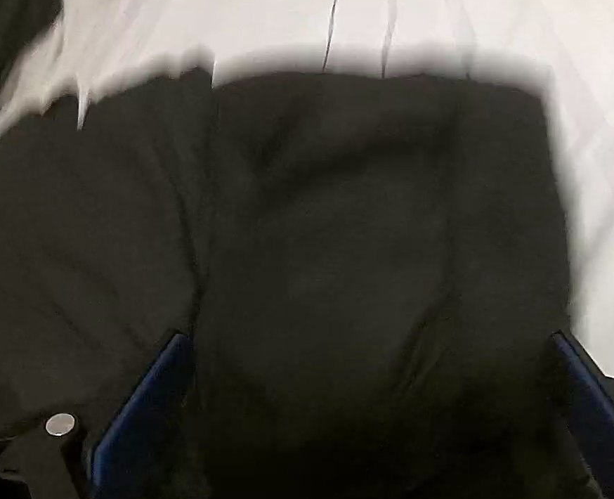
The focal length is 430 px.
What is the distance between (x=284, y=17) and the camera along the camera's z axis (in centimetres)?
39.9

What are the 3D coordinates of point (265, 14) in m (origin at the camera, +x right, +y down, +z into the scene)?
(-0.050, -0.247, 0.413)

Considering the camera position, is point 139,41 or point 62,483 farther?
point 139,41

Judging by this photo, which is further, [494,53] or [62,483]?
[494,53]

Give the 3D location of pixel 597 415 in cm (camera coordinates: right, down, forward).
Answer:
(6.1, 3.8, 7.3)

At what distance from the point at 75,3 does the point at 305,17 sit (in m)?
0.473

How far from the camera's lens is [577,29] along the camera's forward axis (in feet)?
0.815

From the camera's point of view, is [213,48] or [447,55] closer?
[447,55]

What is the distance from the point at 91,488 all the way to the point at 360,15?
0.396 metres

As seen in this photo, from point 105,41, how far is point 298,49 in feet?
1.121

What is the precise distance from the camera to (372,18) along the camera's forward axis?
345 mm

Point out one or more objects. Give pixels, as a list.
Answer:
- jacket [353,212]

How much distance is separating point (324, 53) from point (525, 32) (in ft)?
0.553

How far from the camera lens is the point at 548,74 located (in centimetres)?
23.3

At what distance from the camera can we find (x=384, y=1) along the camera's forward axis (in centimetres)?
35.6

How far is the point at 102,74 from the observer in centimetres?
46.0

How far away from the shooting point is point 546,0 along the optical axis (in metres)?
0.279

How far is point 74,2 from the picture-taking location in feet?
1.870
